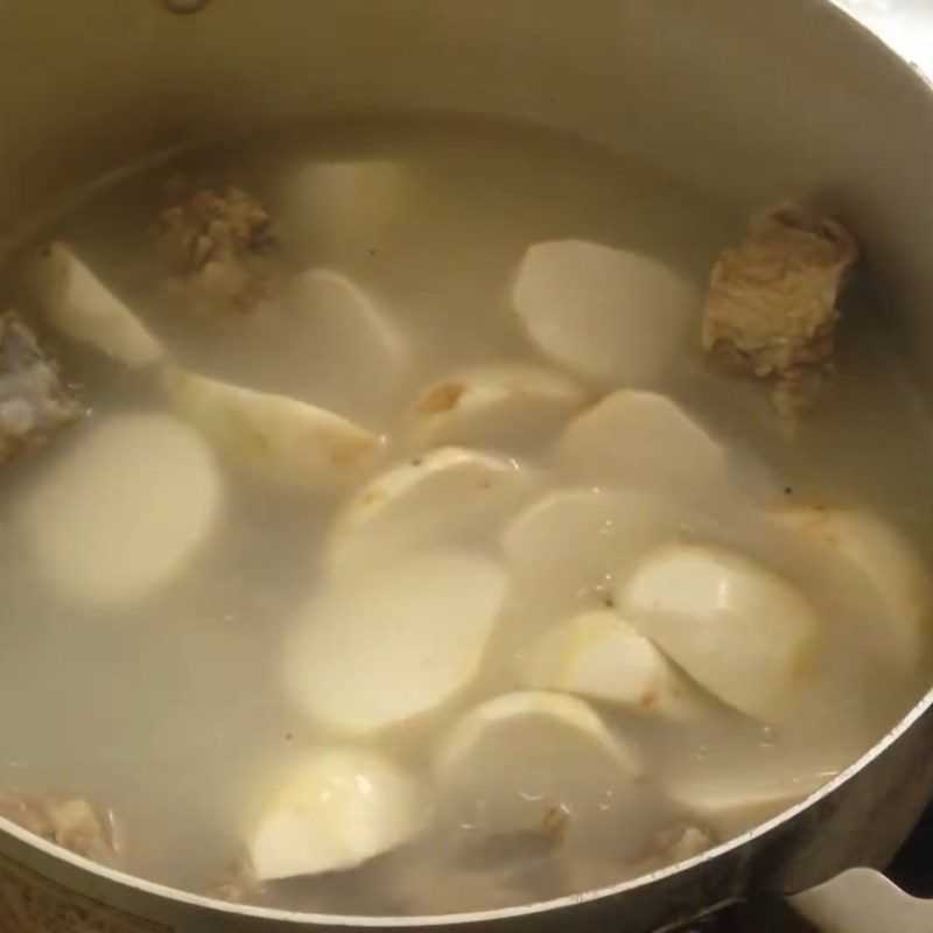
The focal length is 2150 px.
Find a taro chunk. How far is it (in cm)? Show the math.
Pixel: (546, 772)
Opposite edges: (441, 742), (663, 807)
Apparent span = √((663 - 441)² + (807 - 742)²) = 231 px
True span ≈ 5.5 cm
Depth = focal length · true span / apparent span = 2150 · 5.5 / 231 = 51.2 cm
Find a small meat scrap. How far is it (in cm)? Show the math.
Pixel: (779, 303)
Opposite edges: (774, 406), (798, 208)
Apparent span = √((798 - 774)² + (406 - 208)²) = 199 px
True span ≈ 5.5 cm
Depth = focal length · true span / apparent span = 2150 · 5.5 / 199 = 59.4 cm
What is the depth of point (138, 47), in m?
0.64
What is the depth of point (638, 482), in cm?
57.3
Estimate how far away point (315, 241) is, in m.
0.64
